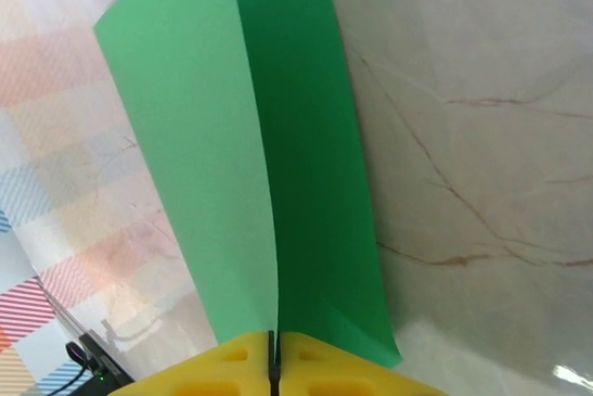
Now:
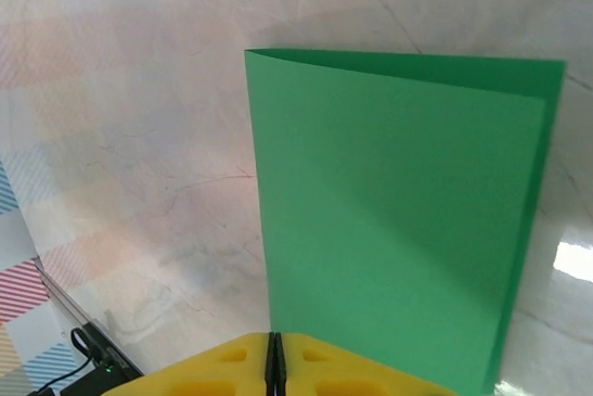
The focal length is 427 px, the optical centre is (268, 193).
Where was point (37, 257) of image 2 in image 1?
[37, 276]
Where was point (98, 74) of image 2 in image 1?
[12, 70]
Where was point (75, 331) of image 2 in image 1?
[70, 344]
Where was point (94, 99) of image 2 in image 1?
[19, 97]
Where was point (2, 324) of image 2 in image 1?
[11, 345]
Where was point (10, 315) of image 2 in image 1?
[17, 334]
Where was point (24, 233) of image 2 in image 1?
[22, 253]
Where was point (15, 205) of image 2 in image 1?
[9, 226]
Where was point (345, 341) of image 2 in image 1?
[250, 310]
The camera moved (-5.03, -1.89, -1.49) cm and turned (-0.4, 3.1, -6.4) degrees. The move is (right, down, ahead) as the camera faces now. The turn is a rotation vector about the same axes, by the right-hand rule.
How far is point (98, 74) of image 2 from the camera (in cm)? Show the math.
In image 1: (12, 70)
Lens distortion: small
Corrected for the turn = (12, 70) rotated by (0.4, -3.1, 6.4) degrees = (-5, 32)
Parallax in x = -5 - 98 = -103 px
Pixels from centre = -5 - 268 = -273 px
Depth = (focal length * move right - pixels from centre * move ahead) / parallax = (427 * (-5.03) - (-273) * (-1.49)) / (-103) = (-2147.81 - 406.77) / (-103) = -2554.58 / (-103) = 24.8 cm
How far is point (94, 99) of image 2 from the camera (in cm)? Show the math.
In image 1: (19, 97)
Lens distortion: small
Corrected for the turn = (19, 97) rotated by (0.4, -3.1, 6.4) degrees = (0, 61)
Parallax in x = 0 - 94 = -94 px
Pixels from centre = 0 - 268 = -268 px
Depth = (focal length * move right - pixels from centre * move ahead) / parallax = (427 * (-5.03) - (-268) * (-1.49)) / (-94) = (-2147.81 - 399.32) / (-94) = -2547.13 / (-94) = 27.1 cm
